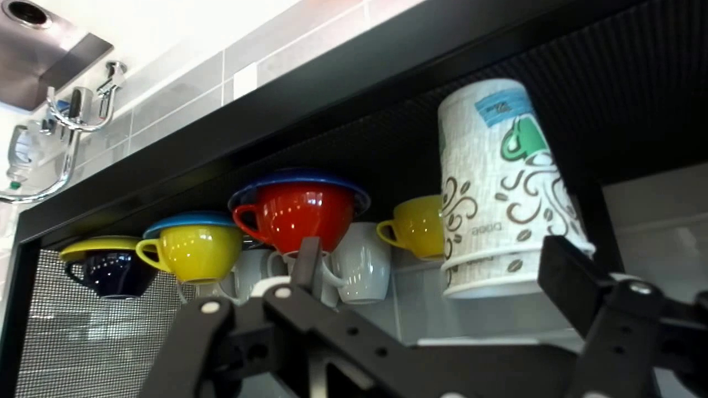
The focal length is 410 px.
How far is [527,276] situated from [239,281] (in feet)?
1.675

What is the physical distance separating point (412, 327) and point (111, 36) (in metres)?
1.042

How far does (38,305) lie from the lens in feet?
1.765

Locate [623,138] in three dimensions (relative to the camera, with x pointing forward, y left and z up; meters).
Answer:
(0.346, -0.230, 0.051)

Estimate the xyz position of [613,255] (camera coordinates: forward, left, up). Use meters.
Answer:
(0.424, -0.271, -0.060)

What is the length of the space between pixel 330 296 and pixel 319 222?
23.5 cm

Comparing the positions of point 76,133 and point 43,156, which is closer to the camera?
point 76,133

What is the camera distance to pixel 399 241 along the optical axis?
0.487 m

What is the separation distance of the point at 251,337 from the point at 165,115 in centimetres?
109.9

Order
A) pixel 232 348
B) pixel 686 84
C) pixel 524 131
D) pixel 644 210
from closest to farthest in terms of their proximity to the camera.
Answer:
pixel 232 348 < pixel 524 131 < pixel 686 84 < pixel 644 210

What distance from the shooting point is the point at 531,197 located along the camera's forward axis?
0.222 metres

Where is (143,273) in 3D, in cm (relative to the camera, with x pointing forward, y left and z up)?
(53.6, 27.5, -9.8)

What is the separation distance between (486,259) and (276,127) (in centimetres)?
17.3

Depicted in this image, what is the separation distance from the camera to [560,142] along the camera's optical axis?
0.345m

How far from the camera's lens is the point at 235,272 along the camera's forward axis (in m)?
0.639

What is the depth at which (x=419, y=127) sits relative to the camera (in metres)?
0.302

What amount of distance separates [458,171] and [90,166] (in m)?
1.263

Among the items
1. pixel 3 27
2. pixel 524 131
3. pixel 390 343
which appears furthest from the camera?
pixel 3 27

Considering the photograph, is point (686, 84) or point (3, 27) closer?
point (686, 84)

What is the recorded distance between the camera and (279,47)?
2.981 ft

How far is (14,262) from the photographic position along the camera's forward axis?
20.23 inches

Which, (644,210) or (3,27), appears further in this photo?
(3,27)

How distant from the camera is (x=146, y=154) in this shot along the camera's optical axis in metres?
0.398
